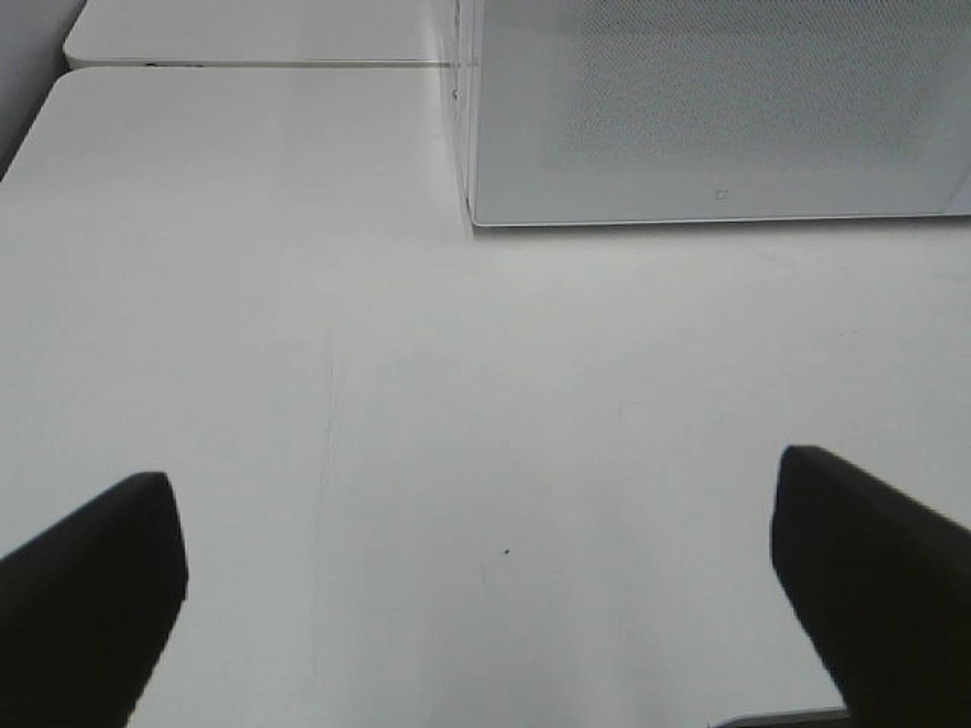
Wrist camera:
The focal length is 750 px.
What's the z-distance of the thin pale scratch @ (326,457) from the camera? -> 16.5 in.
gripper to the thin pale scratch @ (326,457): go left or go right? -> Left.
